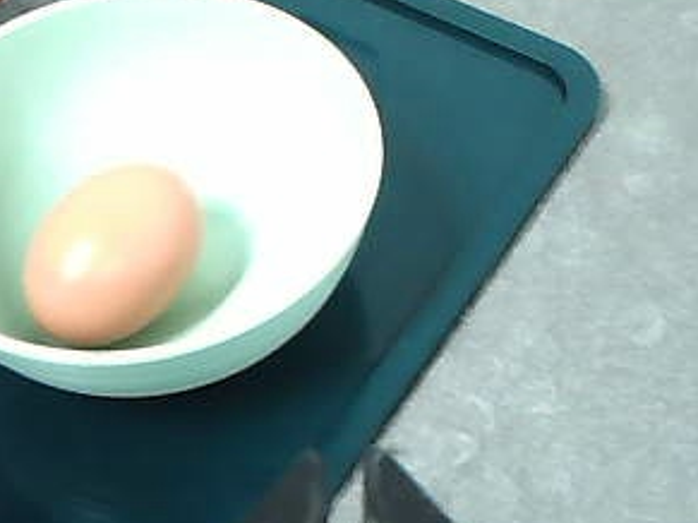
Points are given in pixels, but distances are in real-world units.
Operator: Distance between point (435, 281) and point (183, 488) please
Robot: 9.9 cm
Operator: Estimate depth: point (286, 128).
Robot: 32.6 cm
Operator: Where in the image do you see the green bowl, and how far from the camera (in centimeters)?
Robot: (279, 190), 33.2 cm
Operator: Does the tray at (466, 116) sit beyond the 20 cm mark from the camera? (yes/no)
Robot: yes
